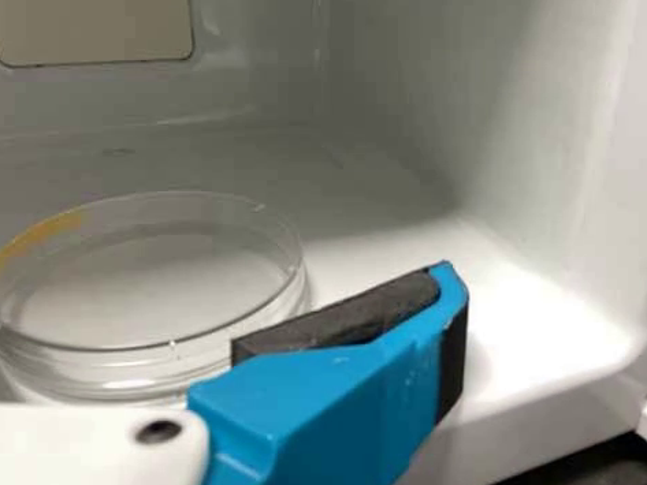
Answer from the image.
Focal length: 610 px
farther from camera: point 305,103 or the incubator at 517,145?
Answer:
point 305,103
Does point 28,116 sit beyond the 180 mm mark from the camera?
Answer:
yes
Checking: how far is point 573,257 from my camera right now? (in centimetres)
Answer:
20.3 cm
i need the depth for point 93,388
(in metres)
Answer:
0.168 m
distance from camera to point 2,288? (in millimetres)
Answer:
201 mm
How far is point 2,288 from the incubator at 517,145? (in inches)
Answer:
7.1 in
